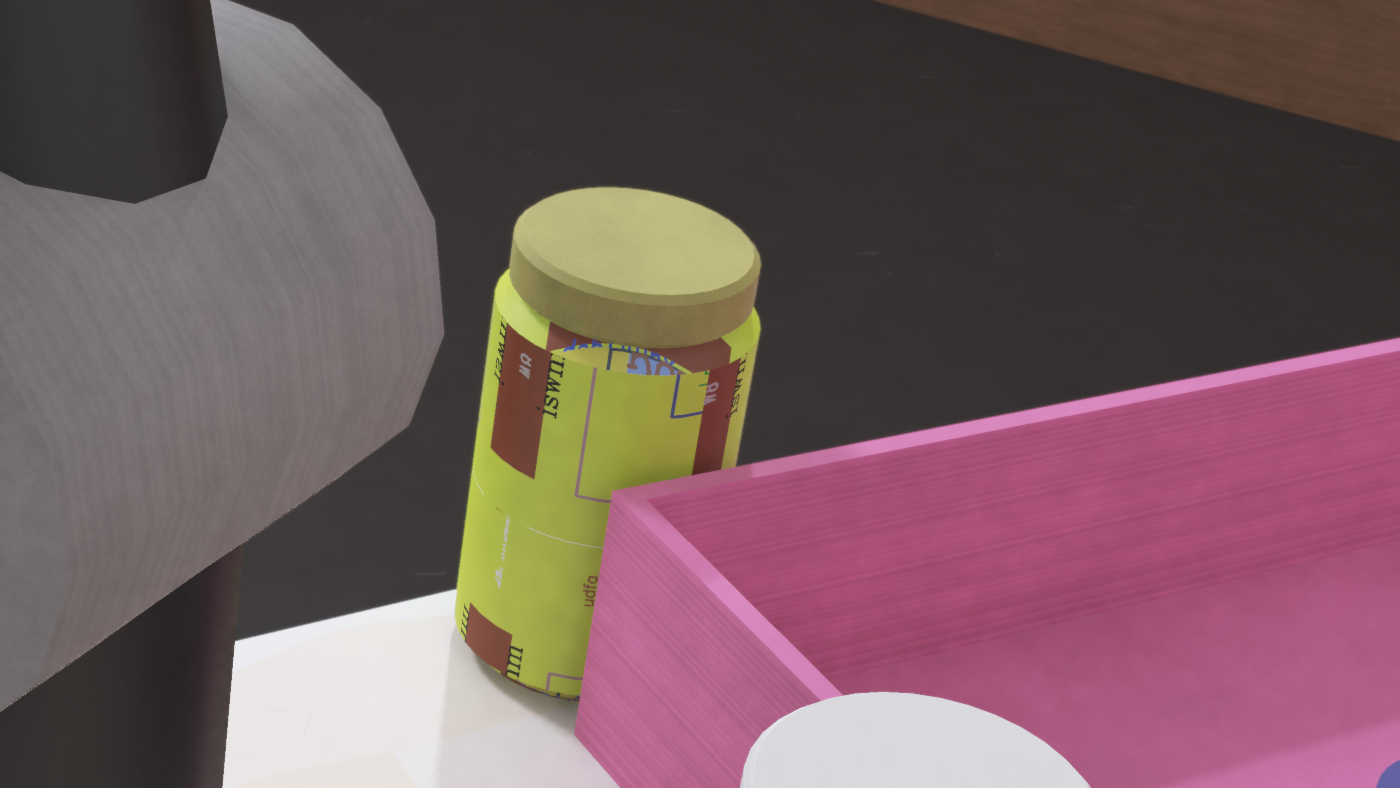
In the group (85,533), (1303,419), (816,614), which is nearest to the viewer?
(85,533)

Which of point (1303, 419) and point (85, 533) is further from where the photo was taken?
point (1303, 419)

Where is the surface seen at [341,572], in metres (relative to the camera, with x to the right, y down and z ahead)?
(-0.271, 0.135, 2.168)

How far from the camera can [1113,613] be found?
0.834m

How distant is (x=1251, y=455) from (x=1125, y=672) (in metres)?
0.078

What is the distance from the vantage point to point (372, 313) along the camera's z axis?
19.99 inches

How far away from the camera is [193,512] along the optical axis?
1.549 feet

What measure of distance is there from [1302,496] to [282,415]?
44.8 centimetres

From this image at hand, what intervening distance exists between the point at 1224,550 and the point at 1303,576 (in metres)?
0.034

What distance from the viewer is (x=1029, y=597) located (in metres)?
0.812

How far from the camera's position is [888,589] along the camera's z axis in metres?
0.777

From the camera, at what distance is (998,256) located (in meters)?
2.825

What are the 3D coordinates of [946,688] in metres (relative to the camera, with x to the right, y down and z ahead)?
(0.068, 0.081, 0.787)

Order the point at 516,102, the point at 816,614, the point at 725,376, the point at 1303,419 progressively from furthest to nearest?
the point at 516,102
the point at 1303,419
the point at 816,614
the point at 725,376

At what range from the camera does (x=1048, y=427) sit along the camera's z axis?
2.557 feet

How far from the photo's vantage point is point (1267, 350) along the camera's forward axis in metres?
2.732

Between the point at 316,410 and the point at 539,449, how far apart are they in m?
0.228

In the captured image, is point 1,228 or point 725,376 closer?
point 1,228

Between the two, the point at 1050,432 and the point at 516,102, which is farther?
the point at 516,102

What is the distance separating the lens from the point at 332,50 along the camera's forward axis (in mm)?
3021

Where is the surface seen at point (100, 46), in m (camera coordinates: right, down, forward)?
(-0.095, -0.055, 0.455)

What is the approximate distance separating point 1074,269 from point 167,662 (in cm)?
236.9

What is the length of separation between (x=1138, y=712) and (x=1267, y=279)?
2138 mm
